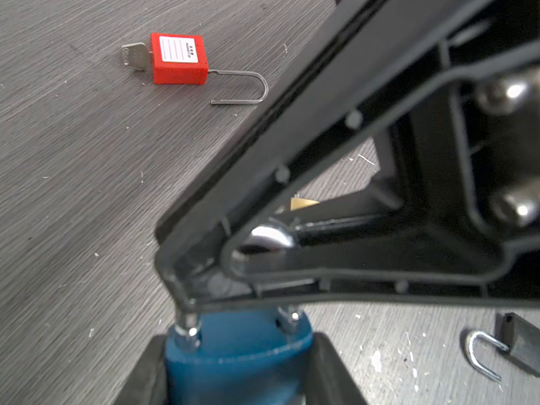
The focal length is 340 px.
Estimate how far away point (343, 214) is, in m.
0.086
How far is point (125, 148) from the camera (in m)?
0.257
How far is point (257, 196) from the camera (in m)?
0.063
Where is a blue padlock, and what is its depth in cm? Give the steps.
Pixel: (238, 379)
Opposite edges: (169, 387), (304, 375)
Span in the image = √((304 − 169)² + (387 − 375)²) = 136 px
Real span ≈ 3.4 cm
Depth = focal length × real span / span in the image = 340 × 3.4 / 136 = 8.5 cm
